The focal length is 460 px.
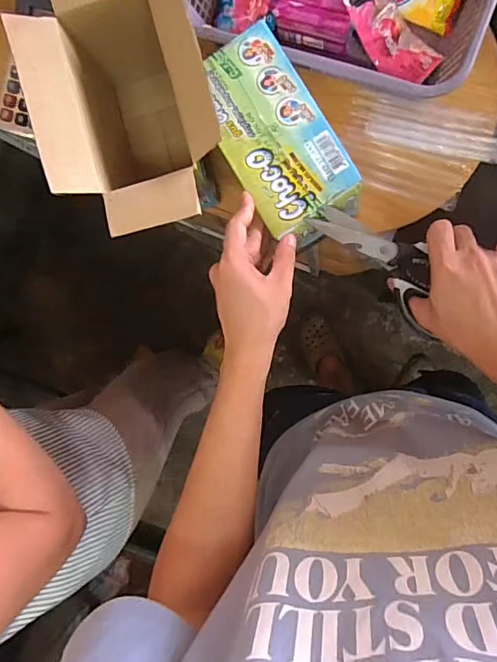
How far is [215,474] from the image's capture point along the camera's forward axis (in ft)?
1.309

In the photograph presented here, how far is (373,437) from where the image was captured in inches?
17.30

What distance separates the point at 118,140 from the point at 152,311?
93.2 cm

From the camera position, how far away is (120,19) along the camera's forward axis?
0.514 meters

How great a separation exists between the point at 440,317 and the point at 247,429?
7.80 inches

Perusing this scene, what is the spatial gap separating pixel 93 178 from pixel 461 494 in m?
0.454

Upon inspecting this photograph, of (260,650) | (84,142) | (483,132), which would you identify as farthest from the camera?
(483,132)

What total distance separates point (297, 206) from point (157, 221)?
142mm

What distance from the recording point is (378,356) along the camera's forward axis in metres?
1.371

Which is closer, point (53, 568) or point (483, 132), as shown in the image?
point (53, 568)

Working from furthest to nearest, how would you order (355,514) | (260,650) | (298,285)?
1. (298,285)
2. (355,514)
3. (260,650)

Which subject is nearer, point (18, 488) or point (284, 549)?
point (284, 549)

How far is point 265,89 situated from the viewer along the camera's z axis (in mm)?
453

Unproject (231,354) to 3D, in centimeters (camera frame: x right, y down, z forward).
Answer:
(-1.5, 2.1, 42.3)

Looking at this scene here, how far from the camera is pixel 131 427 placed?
0.703 meters

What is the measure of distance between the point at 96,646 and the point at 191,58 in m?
0.484

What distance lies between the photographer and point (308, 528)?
35.8cm

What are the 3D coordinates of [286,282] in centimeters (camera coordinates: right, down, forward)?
(3.7, -4.6, 42.9)

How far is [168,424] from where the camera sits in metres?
0.840

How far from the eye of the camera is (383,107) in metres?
0.571

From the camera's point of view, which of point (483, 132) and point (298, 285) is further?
point (298, 285)

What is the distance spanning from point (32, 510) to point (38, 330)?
1.099 metres

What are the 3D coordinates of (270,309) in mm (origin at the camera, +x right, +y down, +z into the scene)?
(21, -20, 415)
